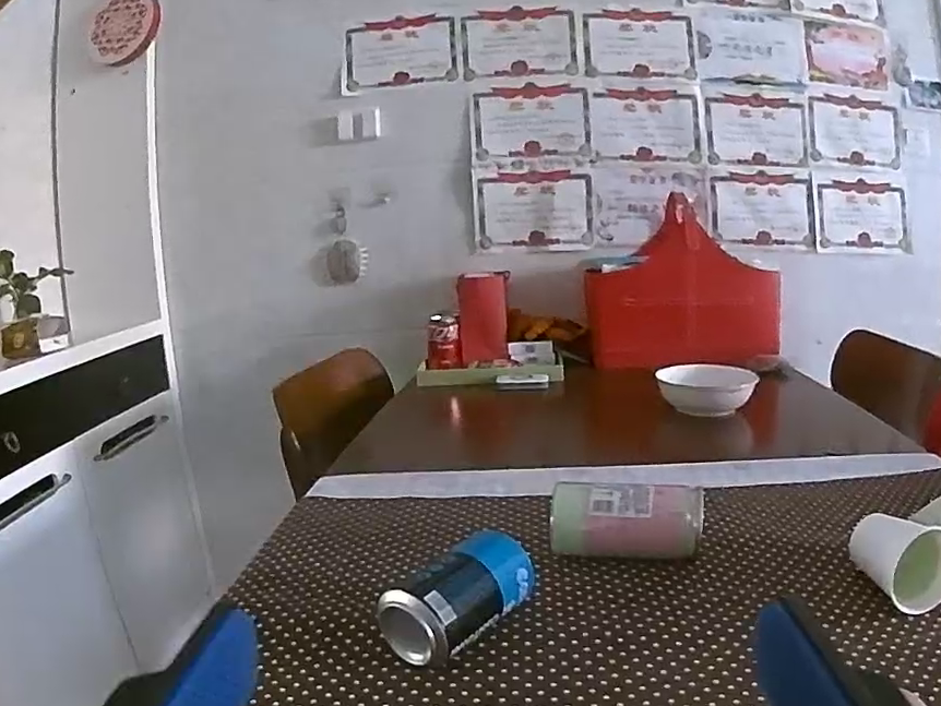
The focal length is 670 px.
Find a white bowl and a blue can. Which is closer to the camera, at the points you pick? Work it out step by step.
White bowl: at (711, 391), depth ≈ 102.1 cm
Blue can: at (462, 593), depth ≈ 46.9 cm
Compare the depths: 46.9 < 102.1
Closer to the camera: blue can
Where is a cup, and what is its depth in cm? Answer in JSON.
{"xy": [910, 559], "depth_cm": 48.3}
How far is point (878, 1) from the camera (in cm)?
131.3
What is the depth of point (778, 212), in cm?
150.3
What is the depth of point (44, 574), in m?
1.11
